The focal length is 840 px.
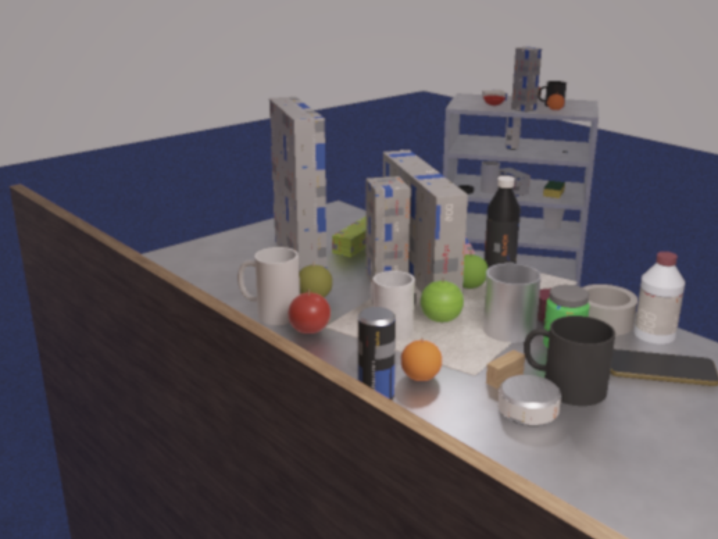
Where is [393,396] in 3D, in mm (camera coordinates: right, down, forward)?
(50, 181, 1196)

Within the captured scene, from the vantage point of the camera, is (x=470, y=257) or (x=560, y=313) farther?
(x=470, y=257)

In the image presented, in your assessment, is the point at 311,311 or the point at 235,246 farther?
the point at 235,246

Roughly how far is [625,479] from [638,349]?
0.36 meters

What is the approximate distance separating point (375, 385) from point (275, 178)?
65.3cm

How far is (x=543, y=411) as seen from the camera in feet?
3.70

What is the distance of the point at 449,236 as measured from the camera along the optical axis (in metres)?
1.43

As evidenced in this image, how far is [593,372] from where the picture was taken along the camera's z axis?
1.16 metres

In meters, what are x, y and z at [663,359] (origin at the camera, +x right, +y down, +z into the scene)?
(0.473, 0.139, 1.291)

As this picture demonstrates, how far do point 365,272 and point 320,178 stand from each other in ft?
0.67

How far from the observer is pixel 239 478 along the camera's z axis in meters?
1.12

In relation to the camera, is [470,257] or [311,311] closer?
[311,311]

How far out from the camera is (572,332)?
1236 mm

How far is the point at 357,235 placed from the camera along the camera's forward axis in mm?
1698

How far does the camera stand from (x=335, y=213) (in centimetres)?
194.0

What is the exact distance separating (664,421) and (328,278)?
2.023 feet

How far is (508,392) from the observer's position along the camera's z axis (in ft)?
3.78
